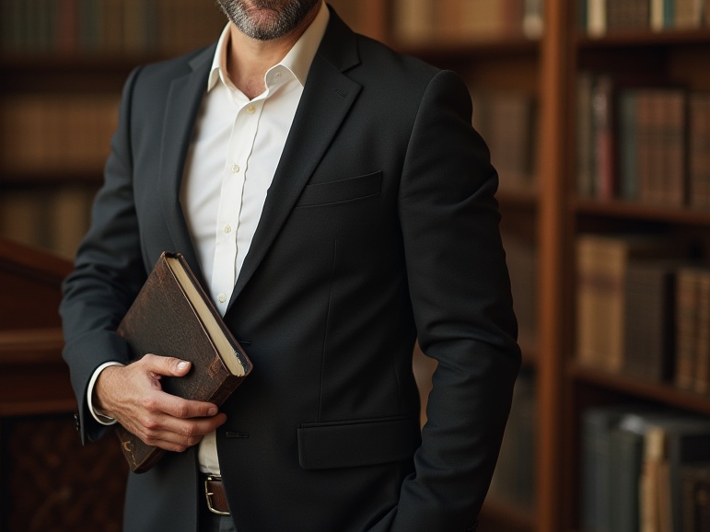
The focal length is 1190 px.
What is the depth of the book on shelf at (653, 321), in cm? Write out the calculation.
Opposite edges: (652, 260), (649, 380)
True size: about 31.6 cm
Size in pixels = sqrt((652 - 649)^2 + (380 - 260)^2) = 120 px
Distance from the camera = focal length * true size / size in pixels = 1190 * 31.6 / 120 = 313.4 cm
